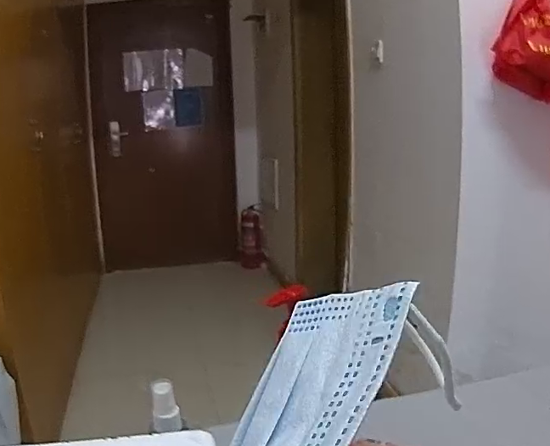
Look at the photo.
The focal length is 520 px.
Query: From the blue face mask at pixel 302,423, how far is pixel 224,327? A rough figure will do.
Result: Best guess: 9 feet.
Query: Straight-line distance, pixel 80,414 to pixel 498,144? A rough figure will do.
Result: Approximately 6 feet.
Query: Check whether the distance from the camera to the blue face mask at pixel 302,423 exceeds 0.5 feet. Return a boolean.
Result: false
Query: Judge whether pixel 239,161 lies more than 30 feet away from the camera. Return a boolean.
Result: false
